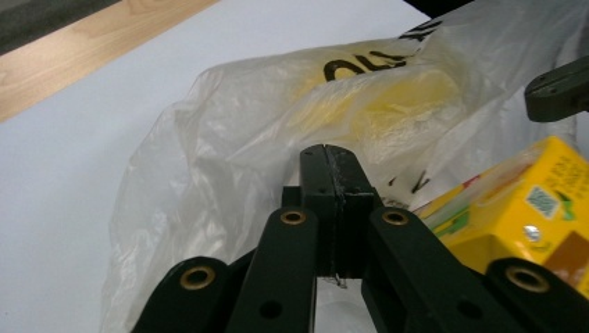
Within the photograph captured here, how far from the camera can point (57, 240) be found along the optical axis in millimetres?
166

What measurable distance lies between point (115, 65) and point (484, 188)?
0.249 metres

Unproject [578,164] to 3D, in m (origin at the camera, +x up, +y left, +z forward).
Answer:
(0.001, -0.111, 0.116)

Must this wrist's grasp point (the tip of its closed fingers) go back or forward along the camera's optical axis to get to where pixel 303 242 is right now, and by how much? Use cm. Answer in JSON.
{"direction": "back", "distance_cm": 4.5}

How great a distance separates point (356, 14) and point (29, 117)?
29.1cm

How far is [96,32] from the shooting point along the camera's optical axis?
0.858 feet

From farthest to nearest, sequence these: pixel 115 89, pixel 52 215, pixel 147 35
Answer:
pixel 147 35 > pixel 115 89 > pixel 52 215

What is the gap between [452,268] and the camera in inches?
2.24

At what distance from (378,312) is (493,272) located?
0.026 meters

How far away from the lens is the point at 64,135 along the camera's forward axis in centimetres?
19.4

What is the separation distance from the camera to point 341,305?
176mm

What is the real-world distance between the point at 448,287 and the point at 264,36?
0.262 metres

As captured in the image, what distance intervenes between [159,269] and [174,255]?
0.011 m

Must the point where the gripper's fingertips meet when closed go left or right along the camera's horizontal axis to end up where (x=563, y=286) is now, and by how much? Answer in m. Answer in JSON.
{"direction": "right", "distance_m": 0.040}

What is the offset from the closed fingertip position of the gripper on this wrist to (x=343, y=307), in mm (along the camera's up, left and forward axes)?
(-77, -19, 64)

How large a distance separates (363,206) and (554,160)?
0.090m

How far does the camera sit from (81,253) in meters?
0.165

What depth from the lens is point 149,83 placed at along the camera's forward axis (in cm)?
22.3

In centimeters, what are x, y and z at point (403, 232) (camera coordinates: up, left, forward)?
(-1.5, -2.5, 6.8)

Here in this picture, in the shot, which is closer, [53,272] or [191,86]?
[53,272]

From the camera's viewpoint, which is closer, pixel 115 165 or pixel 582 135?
pixel 115 165

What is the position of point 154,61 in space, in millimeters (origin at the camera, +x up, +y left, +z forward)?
(81, 108, 234)

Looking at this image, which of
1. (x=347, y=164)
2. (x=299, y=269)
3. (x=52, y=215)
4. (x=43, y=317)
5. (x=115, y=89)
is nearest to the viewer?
(x=299, y=269)

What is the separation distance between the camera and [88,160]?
189 millimetres

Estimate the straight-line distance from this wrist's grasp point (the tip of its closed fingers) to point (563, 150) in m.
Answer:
0.098

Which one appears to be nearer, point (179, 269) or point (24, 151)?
point (179, 269)

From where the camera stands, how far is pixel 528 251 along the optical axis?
0.096 meters
